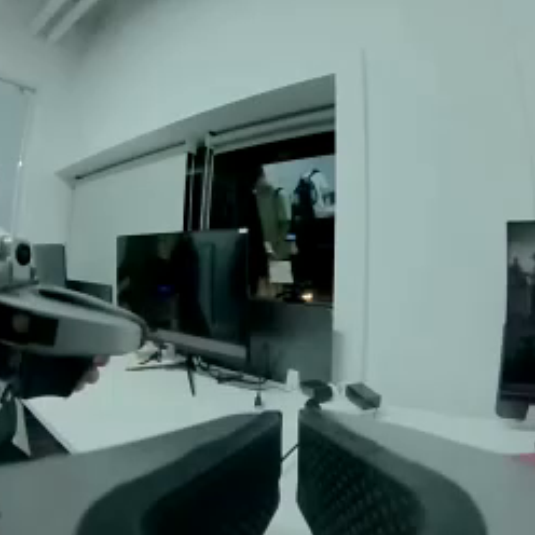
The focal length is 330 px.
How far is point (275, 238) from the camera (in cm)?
137.7
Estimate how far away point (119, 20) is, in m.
1.856
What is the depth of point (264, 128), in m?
1.366
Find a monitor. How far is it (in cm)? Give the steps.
Pixel: (182, 281)
Endpoints: (182, 234), (182, 350)
Size in the image = 350 - 234 = 116 px
True size ≈ 35.8 cm
Distance = focal length * true size / size in the image = 330 * 35.8 / 116 = 101.8 cm
